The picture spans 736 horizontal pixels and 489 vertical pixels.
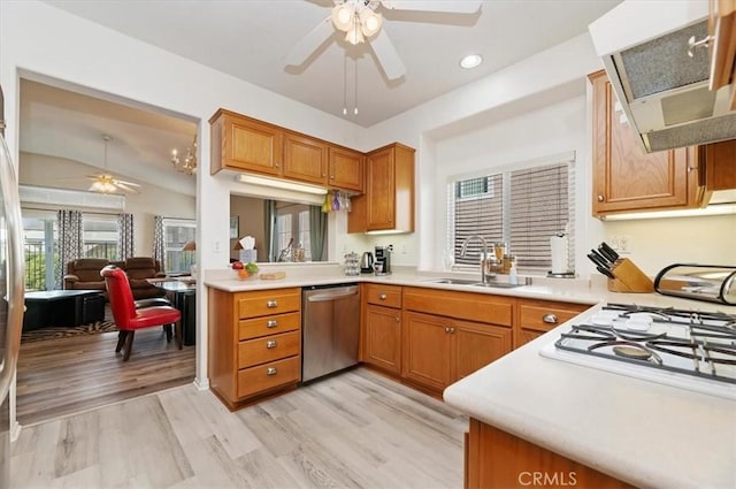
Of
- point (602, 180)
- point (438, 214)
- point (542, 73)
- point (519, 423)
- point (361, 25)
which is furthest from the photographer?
point (438, 214)

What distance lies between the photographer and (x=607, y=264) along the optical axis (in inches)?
76.0

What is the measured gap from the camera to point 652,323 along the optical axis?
105cm

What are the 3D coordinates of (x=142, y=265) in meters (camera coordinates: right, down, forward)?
(-4.79, 0.44, 6.64)

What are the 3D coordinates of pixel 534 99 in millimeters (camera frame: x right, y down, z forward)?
(1341, -1169, 2531)

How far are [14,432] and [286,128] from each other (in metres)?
2.85

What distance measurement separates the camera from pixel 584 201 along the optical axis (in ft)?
7.85

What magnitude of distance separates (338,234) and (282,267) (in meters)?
0.79

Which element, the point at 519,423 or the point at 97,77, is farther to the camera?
the point at 97,77

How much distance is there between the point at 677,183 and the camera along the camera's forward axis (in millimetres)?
1697

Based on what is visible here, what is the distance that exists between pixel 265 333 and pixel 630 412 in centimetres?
219

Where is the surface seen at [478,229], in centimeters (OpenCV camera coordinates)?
(109, -15, 307)

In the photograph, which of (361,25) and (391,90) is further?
(391,90)

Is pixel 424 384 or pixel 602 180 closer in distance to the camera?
pixel 602 180

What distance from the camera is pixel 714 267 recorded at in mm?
1620

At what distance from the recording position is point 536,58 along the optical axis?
2436mm

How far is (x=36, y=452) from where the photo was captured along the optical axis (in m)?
1.74

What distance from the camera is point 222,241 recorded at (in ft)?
8.94

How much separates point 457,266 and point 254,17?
8.65 ft

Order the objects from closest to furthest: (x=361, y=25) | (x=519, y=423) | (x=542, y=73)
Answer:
(x=519, y=423) < (x=361, y=25) < (x=542, y=73)

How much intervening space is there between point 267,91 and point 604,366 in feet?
10.7

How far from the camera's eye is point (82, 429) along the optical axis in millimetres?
1961

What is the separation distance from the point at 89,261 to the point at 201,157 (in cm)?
559
